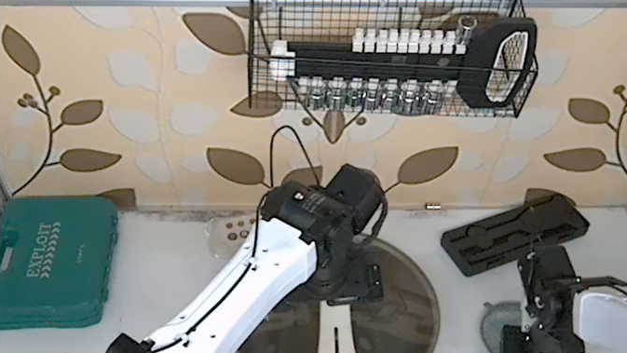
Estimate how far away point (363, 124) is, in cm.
112.4
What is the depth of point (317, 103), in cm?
90.4
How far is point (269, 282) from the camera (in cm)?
62.3
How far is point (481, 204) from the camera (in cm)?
125.7
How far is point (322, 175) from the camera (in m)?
1.211
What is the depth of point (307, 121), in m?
1.122
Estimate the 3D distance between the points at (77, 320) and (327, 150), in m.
0.496
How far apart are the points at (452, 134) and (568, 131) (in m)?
0.191
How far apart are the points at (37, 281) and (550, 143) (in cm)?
86.3
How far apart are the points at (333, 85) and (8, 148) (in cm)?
61.2
